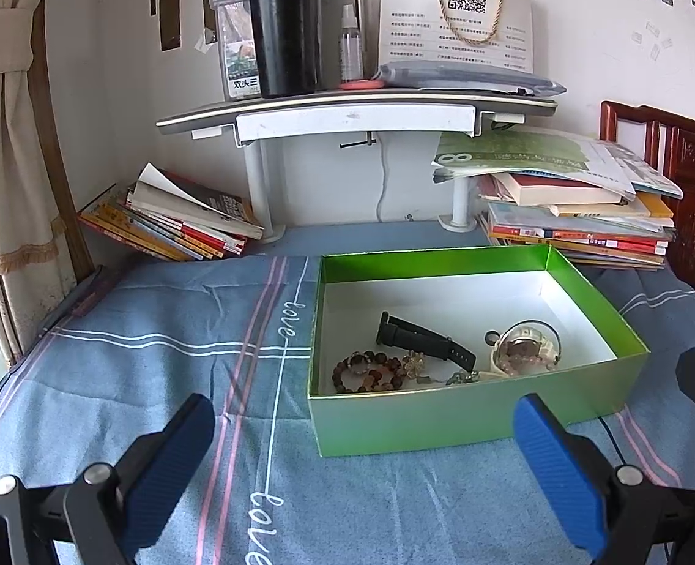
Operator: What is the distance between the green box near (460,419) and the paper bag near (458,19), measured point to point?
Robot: 51.1 centimeters.
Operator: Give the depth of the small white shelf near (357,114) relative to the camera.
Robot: 35.2 centimeters.
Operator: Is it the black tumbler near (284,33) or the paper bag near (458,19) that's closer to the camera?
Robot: The black tumbler.
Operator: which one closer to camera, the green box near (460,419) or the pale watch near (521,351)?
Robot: The green box.
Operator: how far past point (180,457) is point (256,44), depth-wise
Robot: 27.3 centimeters.
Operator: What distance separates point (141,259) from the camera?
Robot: 60.6 centimeters.
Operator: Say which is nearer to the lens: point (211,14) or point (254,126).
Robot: Point (254,126).
